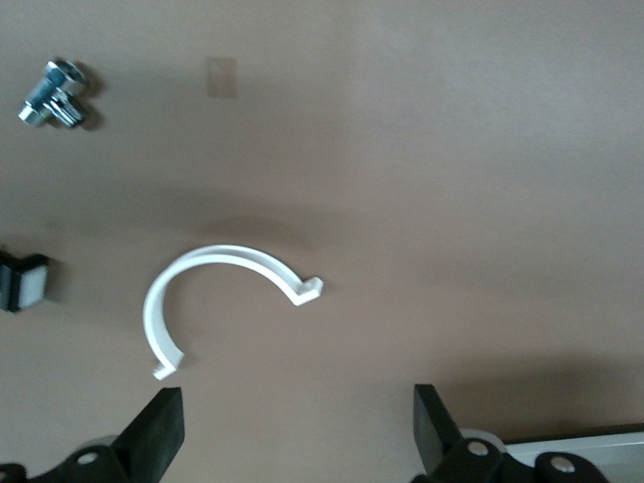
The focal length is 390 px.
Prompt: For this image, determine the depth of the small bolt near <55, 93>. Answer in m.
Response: 0.297 m

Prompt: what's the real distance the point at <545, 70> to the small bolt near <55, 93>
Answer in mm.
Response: 375 mm

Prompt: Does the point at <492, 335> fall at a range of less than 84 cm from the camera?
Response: yes

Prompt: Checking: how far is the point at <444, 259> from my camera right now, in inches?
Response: 14.1 in

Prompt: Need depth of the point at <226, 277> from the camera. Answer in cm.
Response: 37.3 cm

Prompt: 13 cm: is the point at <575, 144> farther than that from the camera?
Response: yes

